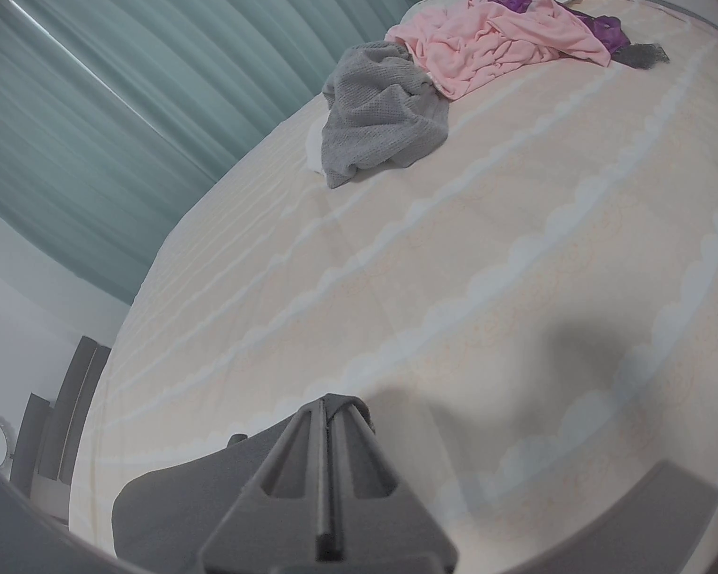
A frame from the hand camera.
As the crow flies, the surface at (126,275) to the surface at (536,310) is 2.578 m.
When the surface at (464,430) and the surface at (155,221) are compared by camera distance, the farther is the surface at (155,221).
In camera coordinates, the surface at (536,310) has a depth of 0.103 m.
